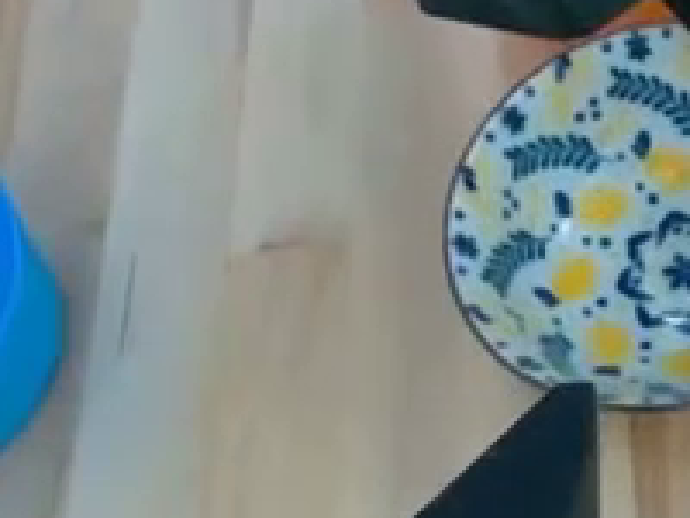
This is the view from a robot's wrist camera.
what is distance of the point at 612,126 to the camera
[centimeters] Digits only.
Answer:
34.1
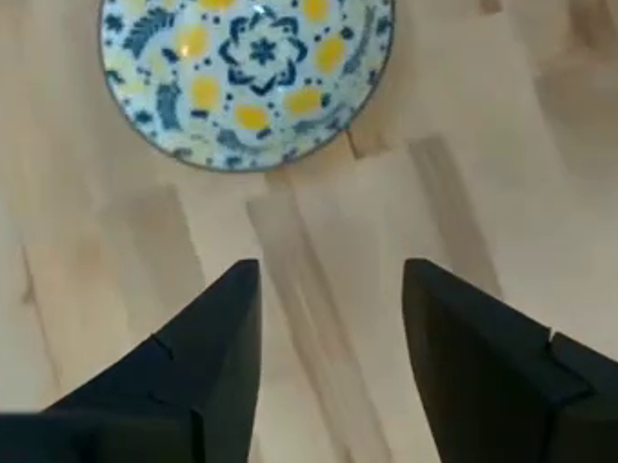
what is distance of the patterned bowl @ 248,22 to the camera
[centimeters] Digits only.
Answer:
27.3
